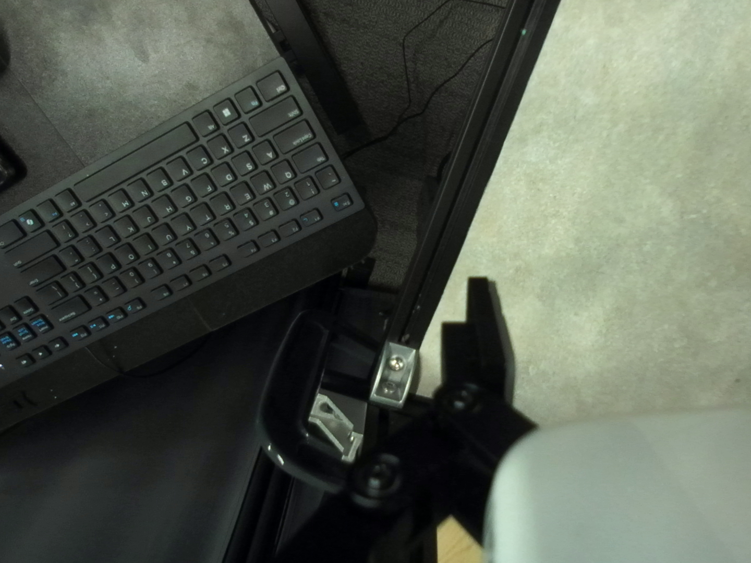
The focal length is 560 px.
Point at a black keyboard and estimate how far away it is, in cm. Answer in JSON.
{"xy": [229, 184], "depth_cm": 44.0}
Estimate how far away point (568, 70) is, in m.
0.256
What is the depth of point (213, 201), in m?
0.446
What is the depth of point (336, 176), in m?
0.436
